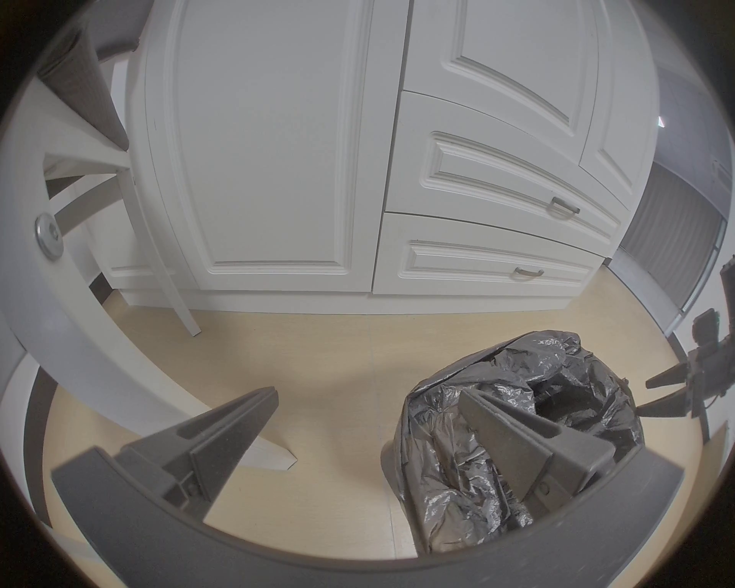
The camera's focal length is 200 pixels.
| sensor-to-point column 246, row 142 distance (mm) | 213 |
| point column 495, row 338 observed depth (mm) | 468 |
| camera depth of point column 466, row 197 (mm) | 296 |
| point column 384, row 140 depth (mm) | 235 |
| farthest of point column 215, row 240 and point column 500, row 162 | point column 215, row 240 |
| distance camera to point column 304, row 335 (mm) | 432 |
